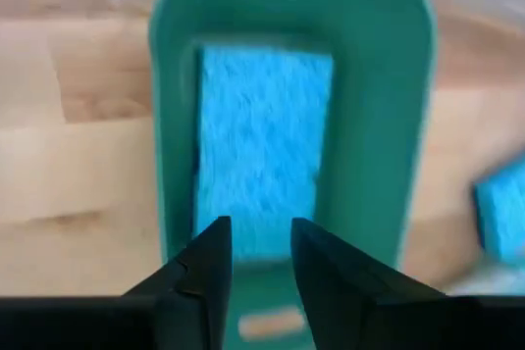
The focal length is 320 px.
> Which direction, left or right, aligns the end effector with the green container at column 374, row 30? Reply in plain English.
With respect to the fingers, the green container at column 374, row 30 is located on the right.
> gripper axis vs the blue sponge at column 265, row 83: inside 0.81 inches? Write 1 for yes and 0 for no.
0
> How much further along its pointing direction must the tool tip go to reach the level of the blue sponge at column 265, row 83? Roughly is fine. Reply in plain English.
For the fingertips to be even with the blue sponge at column 265, row 83, the arm must advance 5 centimeters.
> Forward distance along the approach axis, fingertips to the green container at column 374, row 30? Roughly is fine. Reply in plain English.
The approach depth from the fingertips to the green container at column 374, row 30 is about 4 centimeters.
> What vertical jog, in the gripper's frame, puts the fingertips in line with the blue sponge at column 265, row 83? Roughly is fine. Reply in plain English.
The up/down move of the end effector in its own frame that lines it up with the blue sponge at column 265, row 83 is 5 centimeters up.
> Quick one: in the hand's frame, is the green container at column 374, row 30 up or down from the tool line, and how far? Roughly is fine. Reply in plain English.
The gripper's vertical error to the green container at column 374, row 30, expressed in its own frame, is 7 centimeters up.
